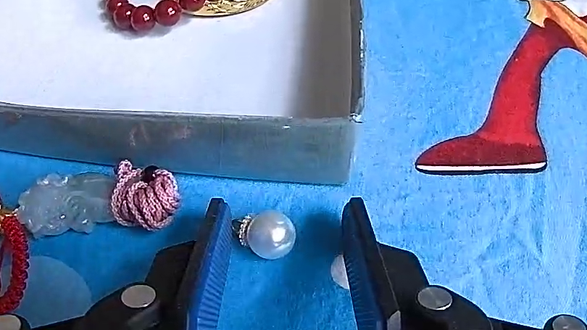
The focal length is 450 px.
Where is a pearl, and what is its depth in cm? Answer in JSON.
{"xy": [272, 235], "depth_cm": 11.9}
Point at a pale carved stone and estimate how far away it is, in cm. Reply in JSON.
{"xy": [66, 206], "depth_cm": 12.4}
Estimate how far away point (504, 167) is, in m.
0.144
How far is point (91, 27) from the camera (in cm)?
20.0
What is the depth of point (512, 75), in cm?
17.6
